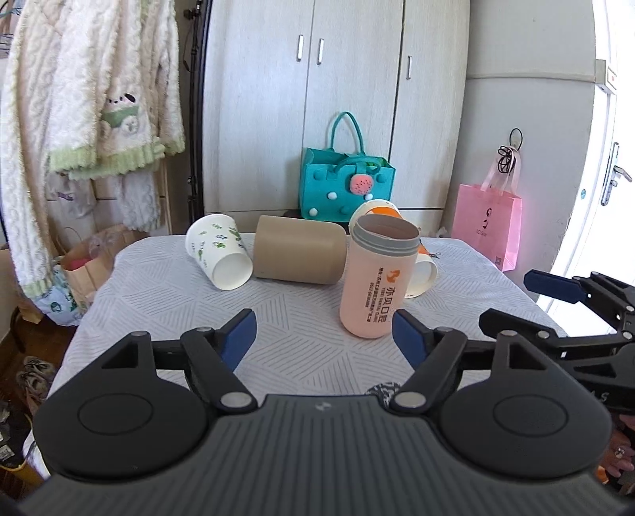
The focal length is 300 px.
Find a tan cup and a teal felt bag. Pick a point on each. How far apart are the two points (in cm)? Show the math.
Tan cup: at (292, 249), depth ≈ 32.4 cm
Teal felt bag: at (336, 183), depth ≈ 87.1 cm
Difference across the image ≈ 20.5 cm
Depth difference = 87.1 − 32.4 = 54.7 cm
Straight-line distance = √(difference across the image² + depth difference²) = √(20.5² + 54.7²) = 58.4 cm
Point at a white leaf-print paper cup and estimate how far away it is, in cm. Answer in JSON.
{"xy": [212, 241], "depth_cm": 31.9}
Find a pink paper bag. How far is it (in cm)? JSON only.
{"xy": [488, 215], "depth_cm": 93.0}
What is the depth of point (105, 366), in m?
0.065
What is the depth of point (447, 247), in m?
0.498
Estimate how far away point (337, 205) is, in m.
0.914
